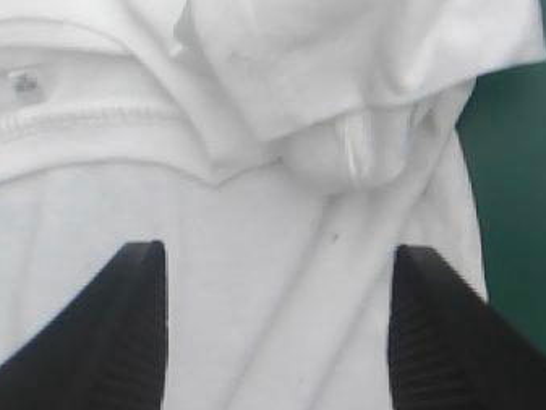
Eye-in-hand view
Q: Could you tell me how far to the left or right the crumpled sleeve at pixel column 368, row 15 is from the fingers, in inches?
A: right 1.1 inches
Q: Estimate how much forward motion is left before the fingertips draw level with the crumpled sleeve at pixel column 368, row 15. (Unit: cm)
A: about 13.7 centimeters
